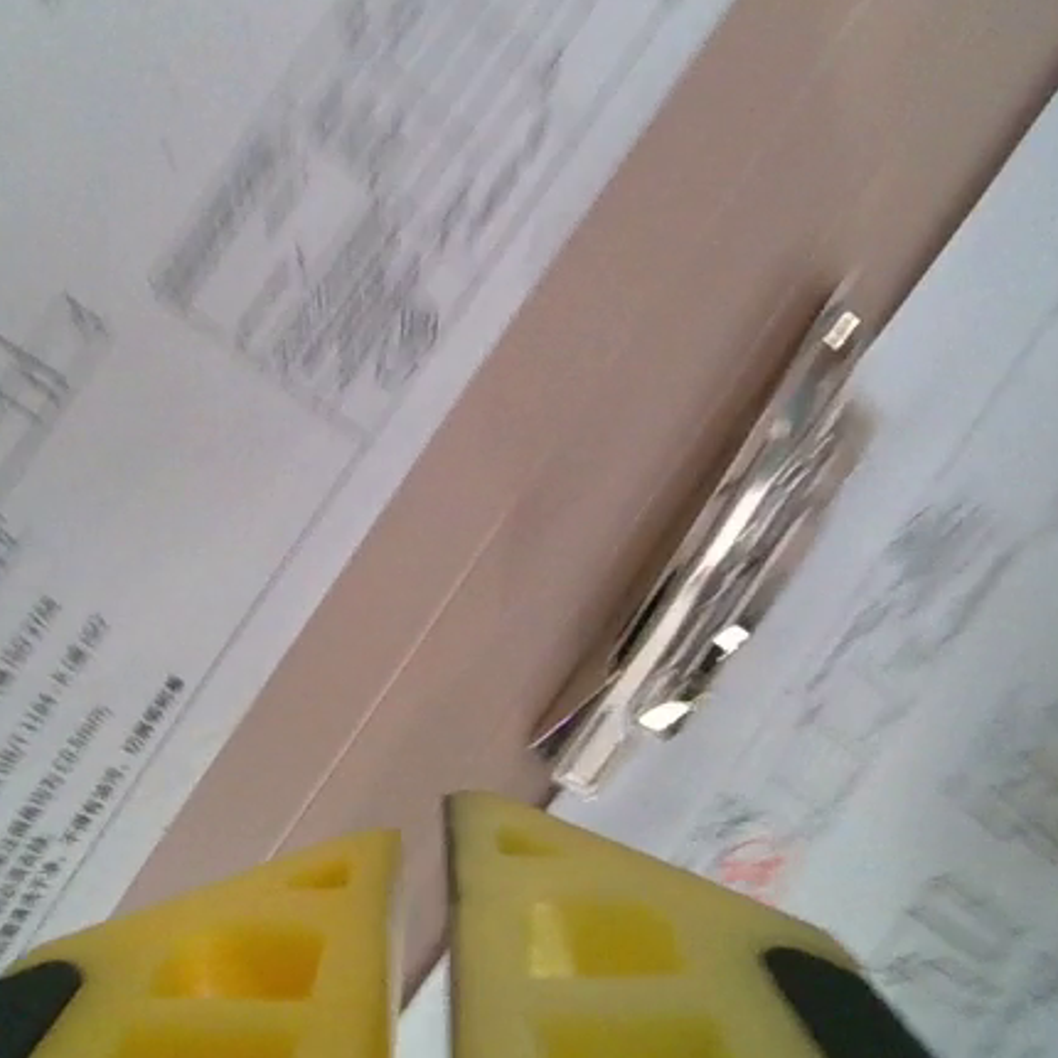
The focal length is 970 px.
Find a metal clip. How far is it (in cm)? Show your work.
Position in the image: (712, 591)
Endpoints: (570, 788), (841, 392)
Size in the image = √((841 - 570)² + (788 - 392)²) = 480 px
Real size ≈ 8.8 cm
Distance from the camera = focal length · real size / size in the image = 970 · 8.8 / 480 = 17.8 cm
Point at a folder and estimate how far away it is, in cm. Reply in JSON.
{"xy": [899, 38], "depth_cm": 16.5}
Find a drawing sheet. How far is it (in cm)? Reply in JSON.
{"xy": [89, 234], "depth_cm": 12.7}
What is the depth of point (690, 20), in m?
0.151
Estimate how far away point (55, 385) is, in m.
0.129
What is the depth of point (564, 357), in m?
0.156
